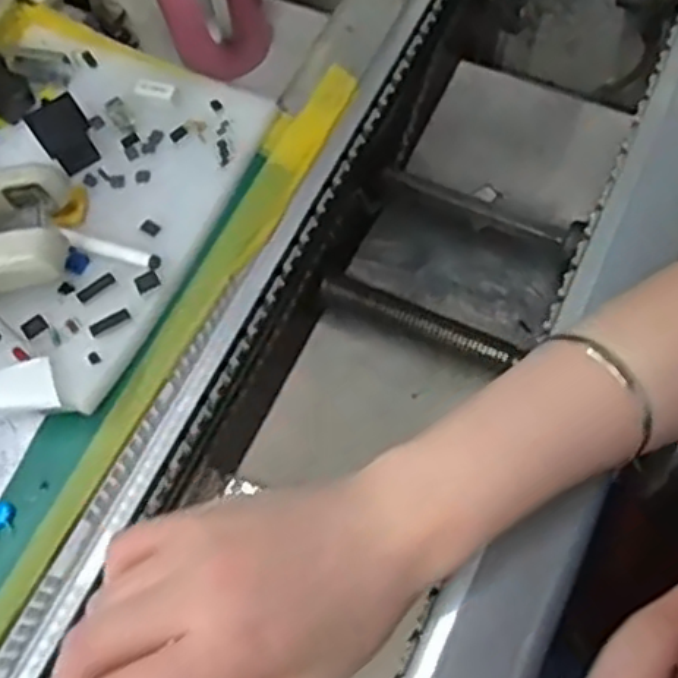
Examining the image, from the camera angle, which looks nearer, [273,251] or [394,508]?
[394,508]

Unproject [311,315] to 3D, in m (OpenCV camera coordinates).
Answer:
(-0.017, -0.015, 0.525)

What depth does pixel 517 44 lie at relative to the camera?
0.714m

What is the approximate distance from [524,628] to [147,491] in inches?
6.94

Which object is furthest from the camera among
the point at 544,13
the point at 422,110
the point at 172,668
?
the point at 544,13

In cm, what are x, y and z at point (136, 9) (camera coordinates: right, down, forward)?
(-15.2, -24.9, 64.5)

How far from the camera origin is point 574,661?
770mm

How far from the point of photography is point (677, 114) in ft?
1.467

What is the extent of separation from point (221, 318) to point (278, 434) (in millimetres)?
121

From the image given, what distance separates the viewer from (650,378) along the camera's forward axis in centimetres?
31.8

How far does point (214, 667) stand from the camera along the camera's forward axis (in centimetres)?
25.3

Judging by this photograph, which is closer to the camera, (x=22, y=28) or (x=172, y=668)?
(x=172, y=668)

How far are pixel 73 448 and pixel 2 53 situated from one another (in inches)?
8.99

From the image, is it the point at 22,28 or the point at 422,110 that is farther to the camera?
the point at 422,110

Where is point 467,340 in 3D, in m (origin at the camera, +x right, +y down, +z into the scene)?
(0.073, 0.001, 0.480)

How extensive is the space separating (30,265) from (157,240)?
61mm

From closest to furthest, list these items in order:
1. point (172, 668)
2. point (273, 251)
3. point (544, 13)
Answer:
1. point (172, 668)
2. point (273, 251)
3. point (544, 13)

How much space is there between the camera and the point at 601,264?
0.415 meters

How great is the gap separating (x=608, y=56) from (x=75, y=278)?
46.8cm

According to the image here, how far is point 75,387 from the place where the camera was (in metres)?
0.381

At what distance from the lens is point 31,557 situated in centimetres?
36.7

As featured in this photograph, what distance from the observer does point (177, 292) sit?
0.406 m

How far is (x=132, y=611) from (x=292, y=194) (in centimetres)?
23.7
